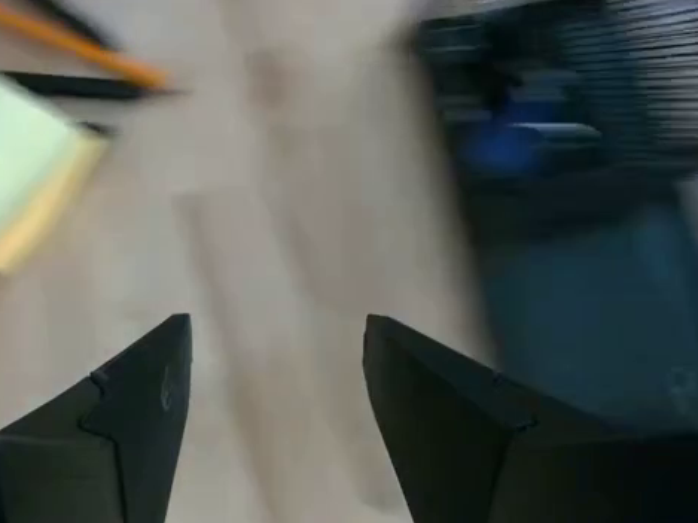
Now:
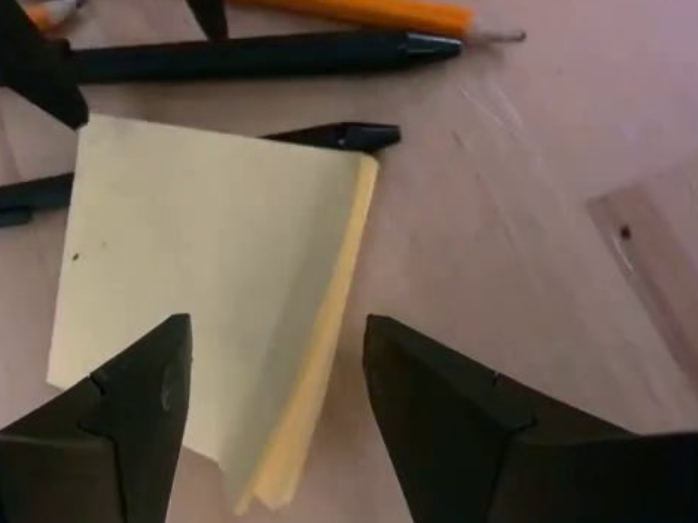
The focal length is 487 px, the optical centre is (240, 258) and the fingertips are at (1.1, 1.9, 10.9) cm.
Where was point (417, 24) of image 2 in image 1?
[141, 82]
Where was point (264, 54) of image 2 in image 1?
[66, 83]
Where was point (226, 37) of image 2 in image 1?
[52, 73]
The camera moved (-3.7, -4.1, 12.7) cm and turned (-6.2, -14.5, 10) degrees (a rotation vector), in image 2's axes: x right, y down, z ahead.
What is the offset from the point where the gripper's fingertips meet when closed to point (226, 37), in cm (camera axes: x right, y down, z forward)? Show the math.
In image 1: (52, 73)
Lens distortion: too large to triangulate
Depth by eye ≈ 12.4 cm
Right of the camera = (x - centre x) × depth / focal length = (226 - 240) × 12.4 / 487 = -0.4 cm
Down from the camera = (y - centre y) × depth / focal length = (37 - 258) × 12.4 / 487 = -5.6 cm
Offset = (right, down, depth) - fingertips = (-0.4, -5.6, 12.4) - (1.1, 1.9, 10.9) = (-1.5, -7.5, 1.5) cm
Would the fingertips close on that exact spot? no
